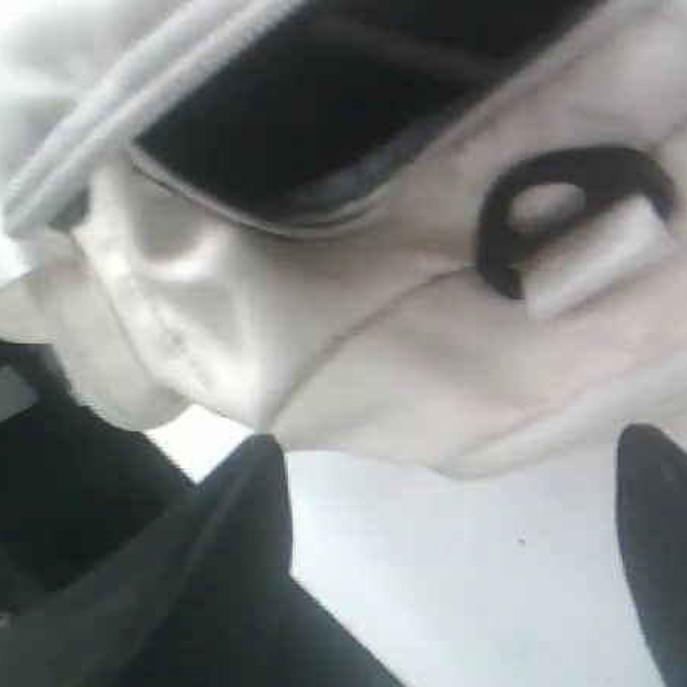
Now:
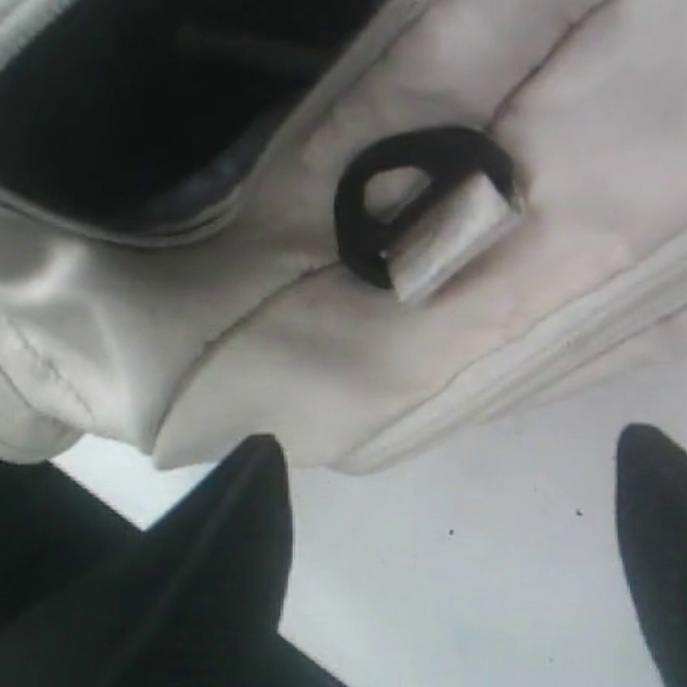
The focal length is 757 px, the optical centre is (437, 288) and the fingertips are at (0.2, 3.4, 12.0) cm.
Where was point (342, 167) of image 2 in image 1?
[495, 176]
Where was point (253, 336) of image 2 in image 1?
[380, 333]
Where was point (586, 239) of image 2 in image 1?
out of view
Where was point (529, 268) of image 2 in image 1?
[673, 296]
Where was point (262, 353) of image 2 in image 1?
[387, 350]
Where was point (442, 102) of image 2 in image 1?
[614, 121]
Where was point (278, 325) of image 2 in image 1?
[405, 325]
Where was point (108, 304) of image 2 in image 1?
[247, 289]
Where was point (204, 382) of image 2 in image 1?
[328, 373]
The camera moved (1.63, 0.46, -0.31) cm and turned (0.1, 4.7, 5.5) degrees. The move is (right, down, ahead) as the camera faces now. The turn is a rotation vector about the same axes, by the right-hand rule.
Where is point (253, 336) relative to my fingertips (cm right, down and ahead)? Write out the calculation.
In image 1: (380, 333)
Lens distortion: small
With the camera's turn undone = (380, 333) rotated by (-0.1, -4.7, -5.5) degrees = (322, 343)
Disparity in x = 322 - 253 = 69 px
Pixels from centre = 322 - 437 = -115 px
Depth = (focal length * move right - pixels from centre * move ahead) / disparity = (757 * 1.63 - (-115) * (-0.31)) / 69 = (1233.91 - 35.65) / 69 = 1198.26 / 69 = 17.4 cm
Right of the camera = (x - centre x) * depth / focal length = (253 - 437) * 17.4 / 757 = -4.2 cm
Down from the camera = (y - centre y) * depth / focal length = (336 - 288) * 17.4 / 757 = 1.1 cm
Offset = (right, down, depth) - fingertips = (-4.2, 1.1, 17.4) - (0.2, 3.4, 12.0) = (-4.4, -2.3, 5.4) cm
Between the fingers? no
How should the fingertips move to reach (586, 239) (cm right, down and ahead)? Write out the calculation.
In image 1: out of view, so can't triangulate
Estimated depth ≈ 17.3 cm
Right of the camera = (x - centre x) * depth / focal length = (586 - 437) * 17.3 / 757 = 3.4 cm
Down from the camera = (y - centre y) * depth / focal length = (239 - 288) * 17.3 / 757 = -1.1 cm
Offset = (right, down, depth) - fingertips = (3.4, -1.1, 17.3) - (0.2, 3.4, 12.0) = (3.2, -4.5, 5.3) cm
Between the fingers? no
